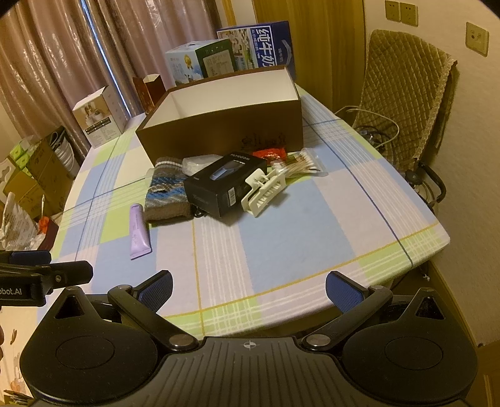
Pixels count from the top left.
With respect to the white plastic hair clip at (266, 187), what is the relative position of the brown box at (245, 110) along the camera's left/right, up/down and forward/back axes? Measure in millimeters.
Left 33 mm / up 146 mm / forward 34 mm.

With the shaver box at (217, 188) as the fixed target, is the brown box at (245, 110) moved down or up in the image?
Down.

